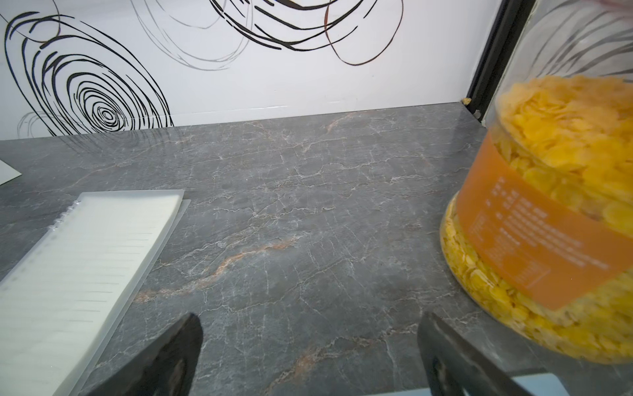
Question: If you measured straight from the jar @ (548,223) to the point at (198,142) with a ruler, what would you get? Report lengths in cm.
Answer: 44.2 centimetres

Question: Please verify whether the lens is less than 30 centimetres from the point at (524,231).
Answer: yes

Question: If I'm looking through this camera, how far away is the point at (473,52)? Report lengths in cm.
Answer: 37.4 centimetres

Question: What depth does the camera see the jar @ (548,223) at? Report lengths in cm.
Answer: 10.8 centimetres

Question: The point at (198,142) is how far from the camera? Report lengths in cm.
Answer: 39.8 centimetres

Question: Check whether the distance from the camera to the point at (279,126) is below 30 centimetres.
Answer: no

